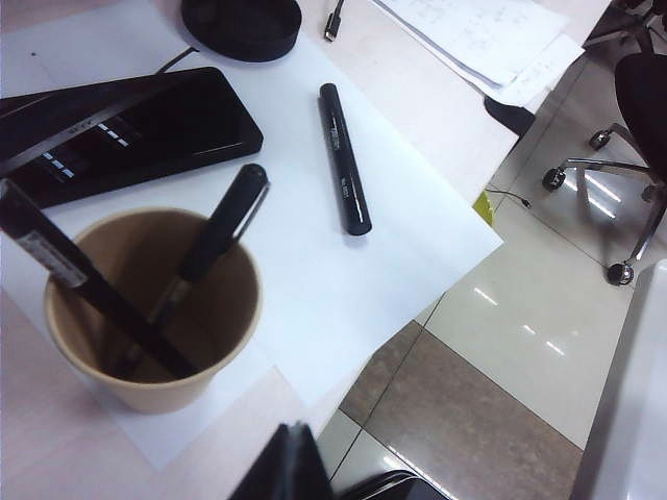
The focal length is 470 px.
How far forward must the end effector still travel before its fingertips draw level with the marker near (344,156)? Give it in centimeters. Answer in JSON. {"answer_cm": 27.8}
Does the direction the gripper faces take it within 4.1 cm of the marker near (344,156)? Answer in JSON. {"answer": true}
